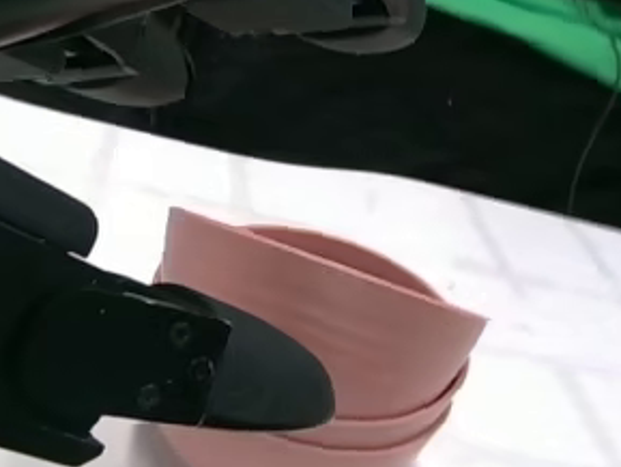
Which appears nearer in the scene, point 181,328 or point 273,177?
point 181,328

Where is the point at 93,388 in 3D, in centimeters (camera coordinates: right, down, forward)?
(-2.8, 2.0, 10.8)

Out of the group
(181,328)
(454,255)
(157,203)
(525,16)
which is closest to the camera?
(181,328)

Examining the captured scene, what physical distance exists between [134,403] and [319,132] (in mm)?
894

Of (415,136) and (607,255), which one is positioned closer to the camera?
(607,255)

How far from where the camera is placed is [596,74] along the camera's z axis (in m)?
0.927

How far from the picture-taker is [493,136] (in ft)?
3.207

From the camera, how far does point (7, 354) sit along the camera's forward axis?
9.9 centimetres

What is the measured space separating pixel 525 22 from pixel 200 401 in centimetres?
85.3

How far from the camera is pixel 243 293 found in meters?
0.256

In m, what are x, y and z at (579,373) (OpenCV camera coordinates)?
(0.149, 0.077, 0.487)

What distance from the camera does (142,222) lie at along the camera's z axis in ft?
1.536

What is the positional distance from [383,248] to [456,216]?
0.369 feet

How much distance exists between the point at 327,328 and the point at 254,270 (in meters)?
0.027

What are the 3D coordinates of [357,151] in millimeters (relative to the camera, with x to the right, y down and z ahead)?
(55, -97, 1006)

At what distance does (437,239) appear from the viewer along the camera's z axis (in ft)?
1.922

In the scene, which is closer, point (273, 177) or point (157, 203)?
point (157, 203)

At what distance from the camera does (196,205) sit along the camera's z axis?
510 mm

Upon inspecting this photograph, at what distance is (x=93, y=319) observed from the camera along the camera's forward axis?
0.107 meters

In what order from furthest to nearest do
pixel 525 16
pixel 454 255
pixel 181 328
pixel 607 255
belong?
pixel 525 16
pixel 607 255
pixel 454 255
pixel 181 328

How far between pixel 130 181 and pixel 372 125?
0.526 metres

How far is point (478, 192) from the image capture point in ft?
3.326

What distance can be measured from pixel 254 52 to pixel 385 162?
0.205 m
